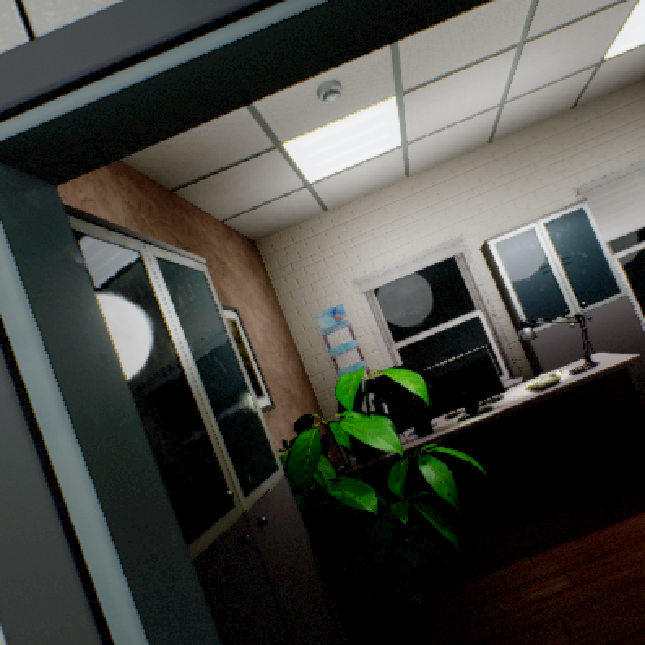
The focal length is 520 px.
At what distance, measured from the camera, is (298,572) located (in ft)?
6.93

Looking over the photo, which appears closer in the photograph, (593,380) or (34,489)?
(34,489)

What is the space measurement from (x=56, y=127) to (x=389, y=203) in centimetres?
513

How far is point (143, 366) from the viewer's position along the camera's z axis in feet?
5.49

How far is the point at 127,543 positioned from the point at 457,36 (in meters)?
3.56

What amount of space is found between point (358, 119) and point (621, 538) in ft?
11.2

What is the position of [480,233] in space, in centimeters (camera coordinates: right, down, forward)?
(180, -101, 565)

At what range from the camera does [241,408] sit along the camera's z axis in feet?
7.39

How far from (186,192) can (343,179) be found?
161 cm

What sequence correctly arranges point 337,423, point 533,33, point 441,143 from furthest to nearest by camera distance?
point 441,143, point 533,33, point 337,423

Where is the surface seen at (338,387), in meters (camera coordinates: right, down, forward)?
(0.11, 0.35, 2.86)

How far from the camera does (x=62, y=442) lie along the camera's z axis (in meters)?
0.95

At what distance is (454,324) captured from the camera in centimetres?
577

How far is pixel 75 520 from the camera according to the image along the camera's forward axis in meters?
0.94

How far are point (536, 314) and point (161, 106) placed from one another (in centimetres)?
467

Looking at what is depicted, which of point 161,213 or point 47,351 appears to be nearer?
point 47,351

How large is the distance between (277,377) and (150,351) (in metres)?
3.13

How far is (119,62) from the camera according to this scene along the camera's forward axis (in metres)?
0.93

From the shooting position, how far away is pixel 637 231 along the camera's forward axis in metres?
5.46

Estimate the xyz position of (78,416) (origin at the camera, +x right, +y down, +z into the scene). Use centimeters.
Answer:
(-41, 16, 97)

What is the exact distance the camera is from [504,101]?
4.69 metres

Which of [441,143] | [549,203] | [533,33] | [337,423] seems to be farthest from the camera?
[549,203]

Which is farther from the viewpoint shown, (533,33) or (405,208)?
(405,208)
